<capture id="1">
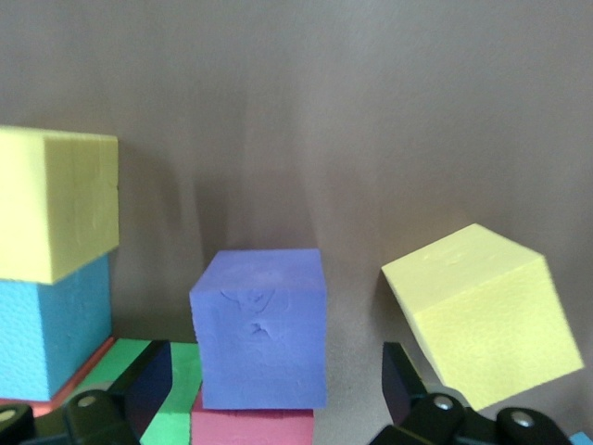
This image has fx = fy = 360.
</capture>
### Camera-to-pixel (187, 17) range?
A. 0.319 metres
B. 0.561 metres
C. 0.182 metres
C

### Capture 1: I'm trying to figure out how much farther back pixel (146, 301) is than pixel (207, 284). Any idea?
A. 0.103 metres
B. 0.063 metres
B

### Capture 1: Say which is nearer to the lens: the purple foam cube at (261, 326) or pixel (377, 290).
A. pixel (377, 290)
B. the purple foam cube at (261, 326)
B

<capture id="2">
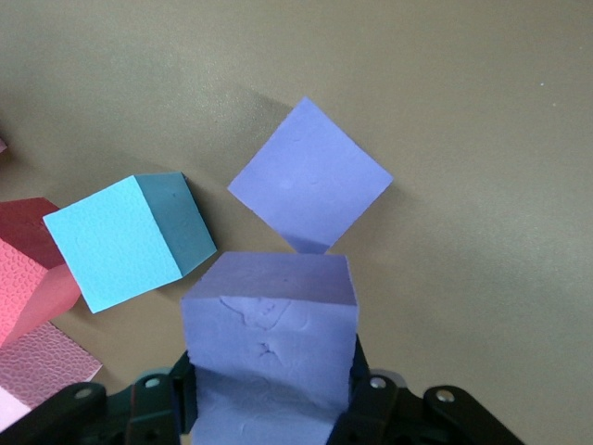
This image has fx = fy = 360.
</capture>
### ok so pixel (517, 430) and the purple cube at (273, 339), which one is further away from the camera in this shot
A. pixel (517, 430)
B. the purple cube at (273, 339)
A

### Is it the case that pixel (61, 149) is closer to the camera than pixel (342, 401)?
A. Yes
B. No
B

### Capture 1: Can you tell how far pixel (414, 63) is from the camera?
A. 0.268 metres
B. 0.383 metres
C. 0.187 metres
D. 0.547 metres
C

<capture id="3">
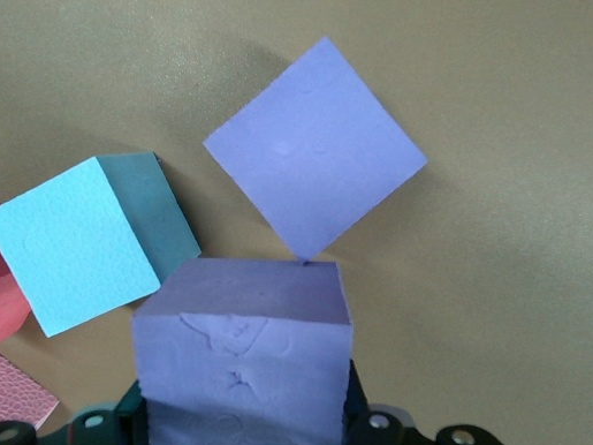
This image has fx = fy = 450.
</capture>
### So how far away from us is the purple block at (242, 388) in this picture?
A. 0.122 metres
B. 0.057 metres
A

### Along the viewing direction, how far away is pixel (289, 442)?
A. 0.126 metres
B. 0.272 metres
A

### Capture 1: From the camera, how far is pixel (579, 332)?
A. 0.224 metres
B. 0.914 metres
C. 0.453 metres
A

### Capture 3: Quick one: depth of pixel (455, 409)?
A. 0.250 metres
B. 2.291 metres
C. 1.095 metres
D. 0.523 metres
A

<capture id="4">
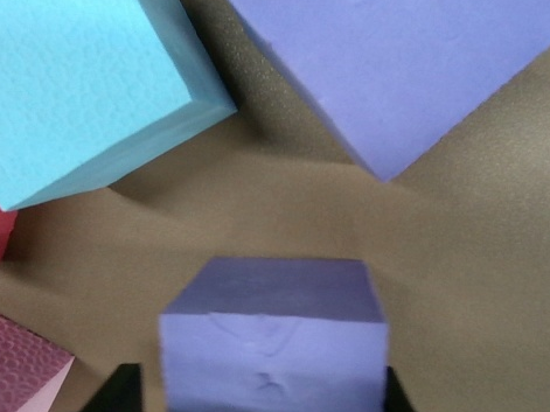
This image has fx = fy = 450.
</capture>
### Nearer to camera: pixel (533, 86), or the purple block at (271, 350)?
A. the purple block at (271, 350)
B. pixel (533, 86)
A

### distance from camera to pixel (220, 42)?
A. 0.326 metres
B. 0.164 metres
B

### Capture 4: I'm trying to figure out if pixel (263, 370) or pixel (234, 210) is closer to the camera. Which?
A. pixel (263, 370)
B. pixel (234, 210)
A

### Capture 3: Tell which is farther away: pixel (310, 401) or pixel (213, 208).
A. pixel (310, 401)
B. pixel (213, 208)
B

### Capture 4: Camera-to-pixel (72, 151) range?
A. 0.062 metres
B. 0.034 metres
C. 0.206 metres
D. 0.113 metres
D

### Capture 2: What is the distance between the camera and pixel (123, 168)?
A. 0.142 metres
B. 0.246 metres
B

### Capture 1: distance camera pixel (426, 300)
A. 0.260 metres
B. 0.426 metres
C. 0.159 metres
C

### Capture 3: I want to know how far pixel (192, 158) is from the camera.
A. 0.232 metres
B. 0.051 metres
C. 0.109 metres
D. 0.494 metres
A

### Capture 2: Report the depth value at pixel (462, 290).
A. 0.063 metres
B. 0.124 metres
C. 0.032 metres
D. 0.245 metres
D

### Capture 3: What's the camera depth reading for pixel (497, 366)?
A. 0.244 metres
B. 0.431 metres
A

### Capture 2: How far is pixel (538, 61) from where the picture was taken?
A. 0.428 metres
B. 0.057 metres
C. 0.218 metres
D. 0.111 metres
C

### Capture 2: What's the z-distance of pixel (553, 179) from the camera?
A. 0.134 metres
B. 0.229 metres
B

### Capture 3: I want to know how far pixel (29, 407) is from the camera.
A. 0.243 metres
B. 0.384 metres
A

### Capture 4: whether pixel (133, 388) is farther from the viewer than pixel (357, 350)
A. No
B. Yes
B

